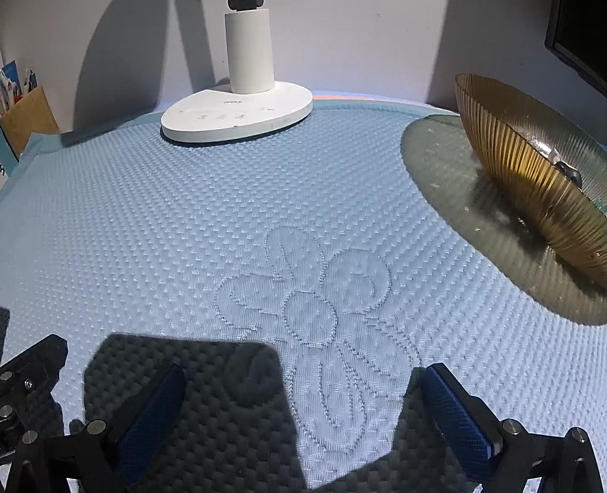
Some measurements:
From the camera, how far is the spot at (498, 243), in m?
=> I'd estimate 0.155 metres.
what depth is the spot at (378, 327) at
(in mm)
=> The spot at (378, 327) sits about 119 millimetres away.
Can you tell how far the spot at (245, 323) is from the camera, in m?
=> That's 0.120 metres.
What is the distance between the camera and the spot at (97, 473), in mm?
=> Roughly 35 millimetres.
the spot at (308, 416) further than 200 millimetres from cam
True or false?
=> false
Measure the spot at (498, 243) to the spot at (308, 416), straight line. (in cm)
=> I'd say 15.7 centimetres.
